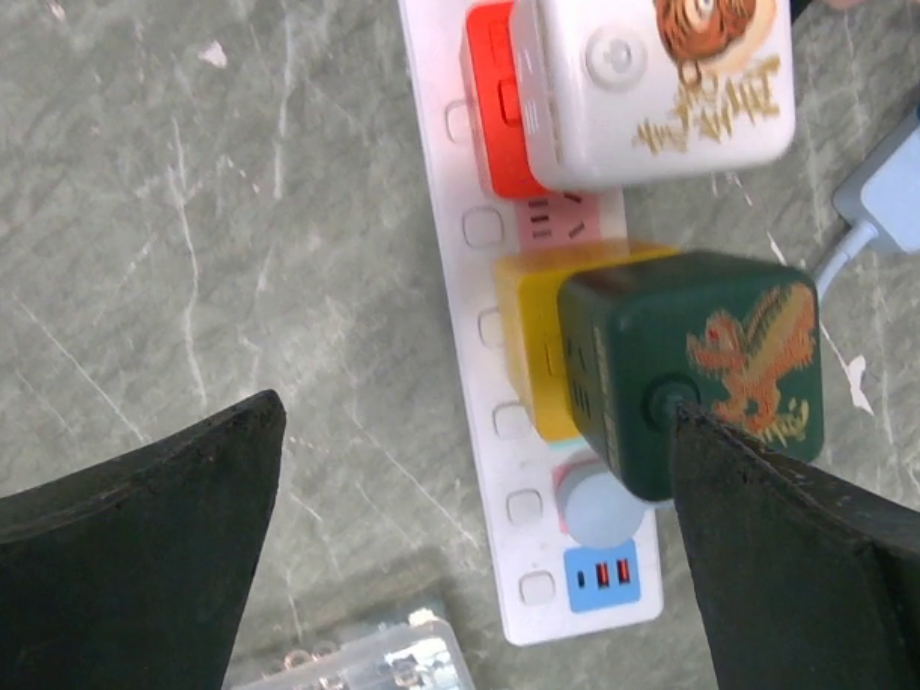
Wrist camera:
Prompt: Moving forward 10 cm along where it's aimed, does the hand stay short of the yellow cube adapter at <533, 271>? (yes/no)
Response: No.

Prompt: How much approach distance remains between the fingertips and the white power strip at <550, 610>? Use centimeters. Leave out the unit.
Response: 1.1

Prompt: With respect to the gripper, is the yellow cube adapter at <533, 271> located on the left or on the right?
Response: right

Prompt: For alignment with the white power strip at <550, 610>, what lateral step should the arm take? Use centimeters. Leave out the unit. Positive means right.
Response: 2.8

